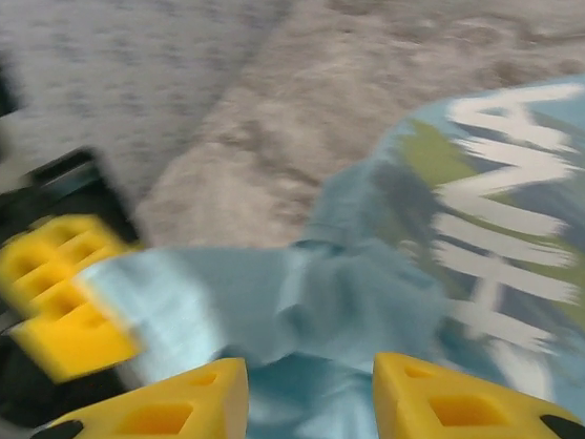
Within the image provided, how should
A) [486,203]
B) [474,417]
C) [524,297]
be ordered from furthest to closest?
[486,203] → [524,297] → [474,417]

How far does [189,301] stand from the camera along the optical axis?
13.8cm

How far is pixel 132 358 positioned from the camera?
0.161 metres

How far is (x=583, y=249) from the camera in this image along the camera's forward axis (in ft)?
0.980

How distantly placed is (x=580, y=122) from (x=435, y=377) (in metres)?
0.369

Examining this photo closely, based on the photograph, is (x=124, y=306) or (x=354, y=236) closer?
(x=124, y=306)

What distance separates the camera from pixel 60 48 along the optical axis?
0.641 m

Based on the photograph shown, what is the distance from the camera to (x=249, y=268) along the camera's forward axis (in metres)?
0.157

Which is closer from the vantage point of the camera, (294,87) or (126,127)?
(294,87)

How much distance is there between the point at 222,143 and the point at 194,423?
648mm

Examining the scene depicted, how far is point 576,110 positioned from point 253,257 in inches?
13.67

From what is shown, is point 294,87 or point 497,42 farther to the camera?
point 294,87

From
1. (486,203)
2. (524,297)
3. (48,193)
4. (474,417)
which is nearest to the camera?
(474,417)

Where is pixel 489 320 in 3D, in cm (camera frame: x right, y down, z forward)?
(15.3, 7.8, 31.1)

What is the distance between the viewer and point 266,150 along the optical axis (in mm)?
603

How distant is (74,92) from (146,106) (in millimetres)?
119

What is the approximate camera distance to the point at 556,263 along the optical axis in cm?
30.6

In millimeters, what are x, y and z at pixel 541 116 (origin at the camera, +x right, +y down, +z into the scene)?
(228, -95, 366)

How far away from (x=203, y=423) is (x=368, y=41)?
623mm

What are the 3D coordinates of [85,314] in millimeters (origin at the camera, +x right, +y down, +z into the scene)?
(-76, 35, 152)

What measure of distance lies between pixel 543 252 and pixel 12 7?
2.412 ft

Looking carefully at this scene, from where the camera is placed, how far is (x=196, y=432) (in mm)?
62

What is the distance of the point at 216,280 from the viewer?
145 mm
